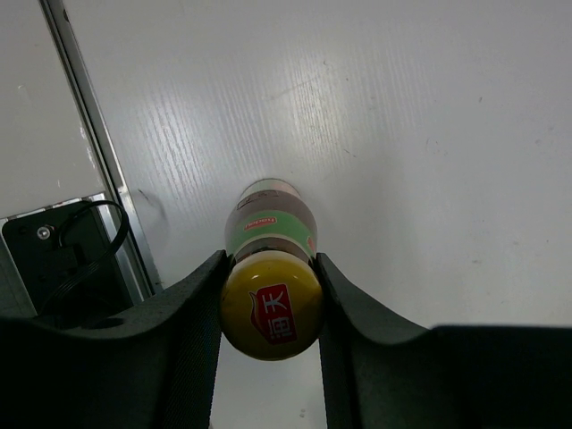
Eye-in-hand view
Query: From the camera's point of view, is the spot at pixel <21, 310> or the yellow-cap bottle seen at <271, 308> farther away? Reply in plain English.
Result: The spot at pixel <21, 310>.
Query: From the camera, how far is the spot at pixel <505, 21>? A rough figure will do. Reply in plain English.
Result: 27 centimeters, roughly.
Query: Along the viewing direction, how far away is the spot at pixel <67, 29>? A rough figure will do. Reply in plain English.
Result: Approximately 25 centimeters.
